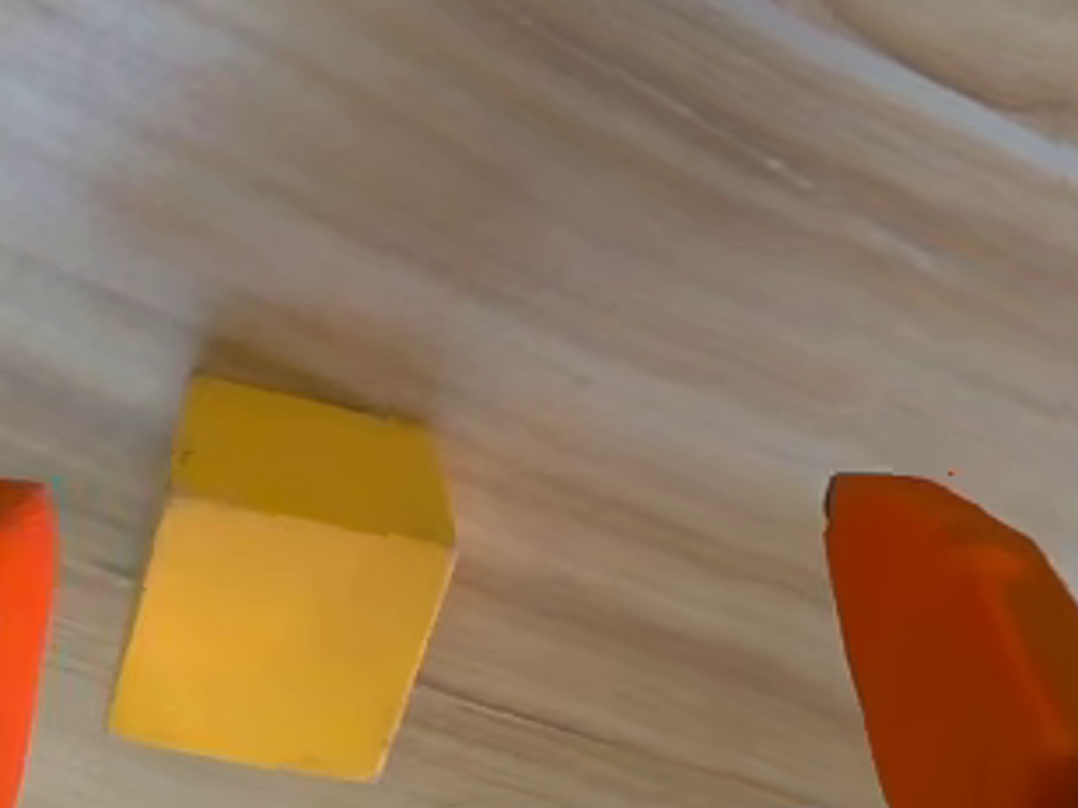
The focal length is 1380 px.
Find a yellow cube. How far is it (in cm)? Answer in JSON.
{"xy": [299, 568], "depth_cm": 17.6}
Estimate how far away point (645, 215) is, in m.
0.20
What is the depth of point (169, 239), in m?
0.20
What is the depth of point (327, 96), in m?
0.19
